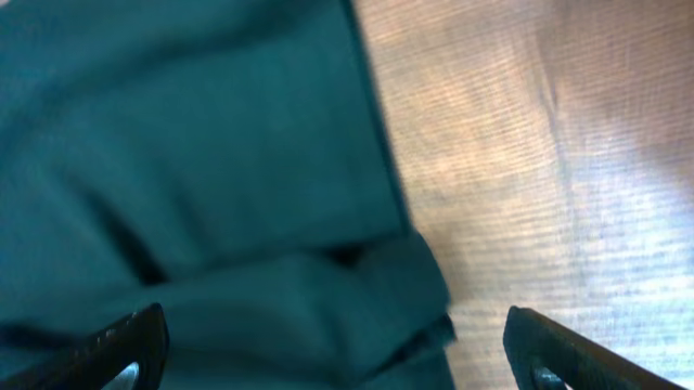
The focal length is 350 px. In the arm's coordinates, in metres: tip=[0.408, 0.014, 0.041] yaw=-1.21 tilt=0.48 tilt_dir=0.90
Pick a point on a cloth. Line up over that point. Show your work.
Cloth: pixel (201, 196)
Spot straight below the gripper: (377, 276)
Error right in the image: about -0.087 m
Error up in the image: about 0.033 m
Image right, in the arm's axes = (cos(yaw), sin(yaw)) = (cos(-1.21), sin(-1.21)) = (0.353, -0.936)
Image up, in the arm's axes = (-sin(yaw), cos(yaw)) = (0.936, 0.353)
Move = error right * image right + error up * image up = -0.087 * (0.353, -0.936) + 0.033 * (0.936, 0.353) = (0.000, 0.093) m
Goal = tip + move = (0.408, 0.014) + (0.000, 0.093) = (0.408, 0.107) m
Distance to move = sqrt(0.000^2 + 0.093^2) = 0.093 m
Lined up before the move (within 0.02 m)? 0.093 >= 0.02, so no
